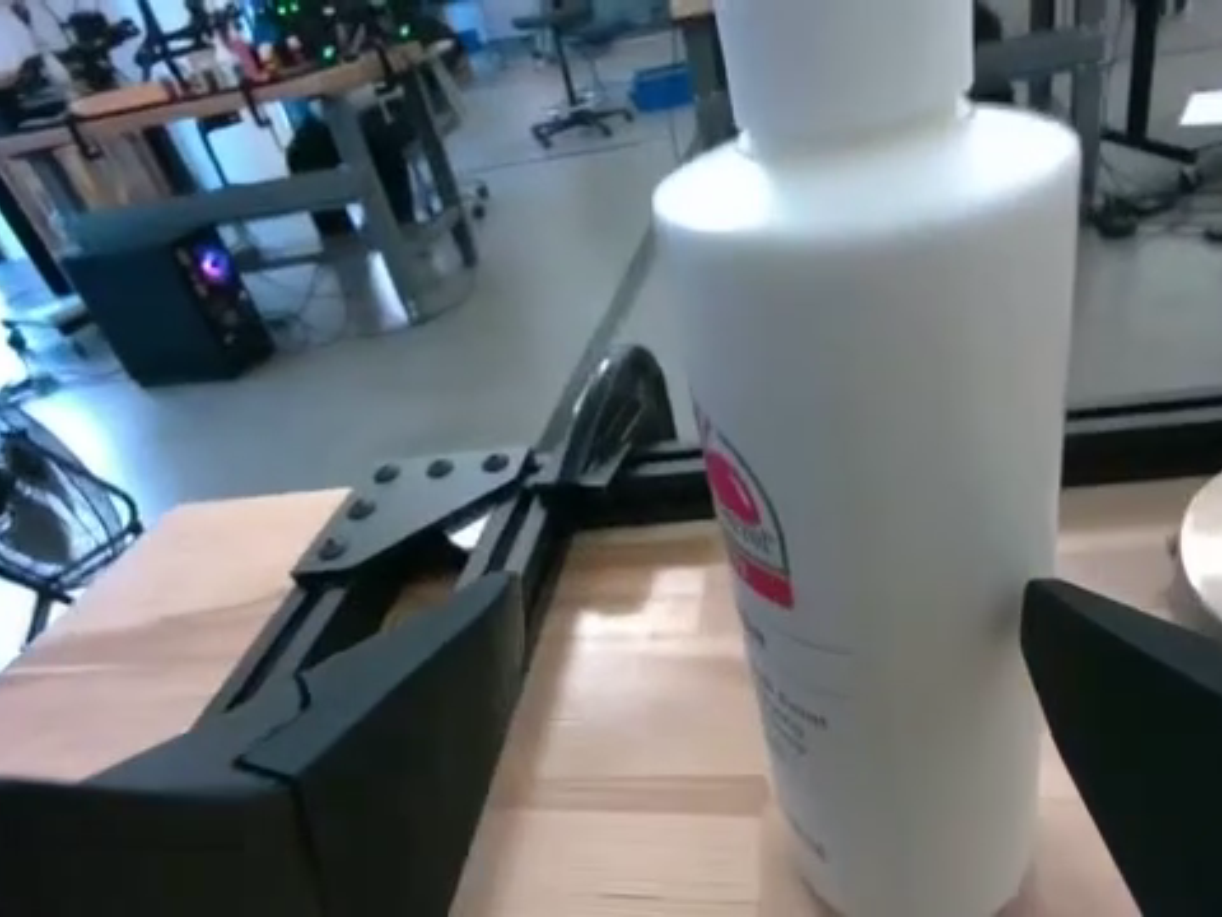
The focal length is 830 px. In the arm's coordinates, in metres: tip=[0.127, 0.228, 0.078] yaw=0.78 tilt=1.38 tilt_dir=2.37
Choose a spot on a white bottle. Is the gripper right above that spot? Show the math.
White bottle: pixel (884, 434)
Going straight down, the gripper lands at: (776, 610)
Gap right in the image ~ 0.013 m
Gap up in the image ~ -0.006 m (as if seen from straight overhead; perspective puts the point's pixel above the landing spot)
Image right, in the arm's axes = (cos(yaw), sin(yaw)) = (cos(0.78), sin(0.78)) = (0.711, 0.703)
Image up, in the arm's axes = (-sin(yaw), cos(yaw)) = (-0.703, 0.711)
Move = gap right * image right + gap up * image up = 0.013 * (0.711, 0.703) + (-0.006) * (-0.703, 0.711) = (0.013, 0.005) m
Goal = tip + move = (0.127, 0.228) + (0.013, 0.005) = (0.140, 0.233) m
Distance to move = sqrt(0.013**2 + 0.005**2) = 0.014 m
Lined up (within 0.02 m)? 0.014 < 0.02, so yes
